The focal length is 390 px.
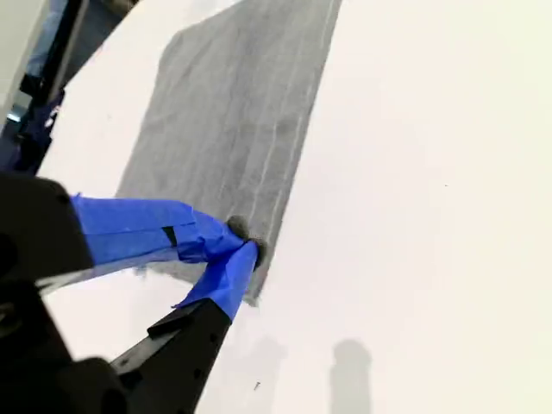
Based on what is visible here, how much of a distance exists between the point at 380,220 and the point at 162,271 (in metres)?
0.215

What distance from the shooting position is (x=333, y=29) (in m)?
0.305

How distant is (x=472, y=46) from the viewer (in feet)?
0.712

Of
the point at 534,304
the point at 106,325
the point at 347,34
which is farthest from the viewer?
the point at 106,325

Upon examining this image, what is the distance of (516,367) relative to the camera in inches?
6.20

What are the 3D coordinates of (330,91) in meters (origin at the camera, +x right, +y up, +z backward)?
(0.038, 0.084, -0.284)

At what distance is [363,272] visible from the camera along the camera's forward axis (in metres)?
0.218

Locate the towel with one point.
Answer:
(251, 113)

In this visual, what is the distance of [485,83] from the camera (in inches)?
8.06

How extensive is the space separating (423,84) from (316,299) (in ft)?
0.467

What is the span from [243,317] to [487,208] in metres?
0.166

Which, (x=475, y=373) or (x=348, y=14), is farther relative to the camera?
(x=348, y=14)

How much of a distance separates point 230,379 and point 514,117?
22.3 cm

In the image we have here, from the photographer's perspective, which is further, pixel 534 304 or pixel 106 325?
pixel 106 325

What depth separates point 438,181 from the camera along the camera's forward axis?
0.673ft

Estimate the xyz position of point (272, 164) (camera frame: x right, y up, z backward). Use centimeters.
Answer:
(-0.5, 3.3, -30.1)

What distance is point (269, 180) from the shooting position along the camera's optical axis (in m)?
0.296

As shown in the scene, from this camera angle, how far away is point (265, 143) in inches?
12.46
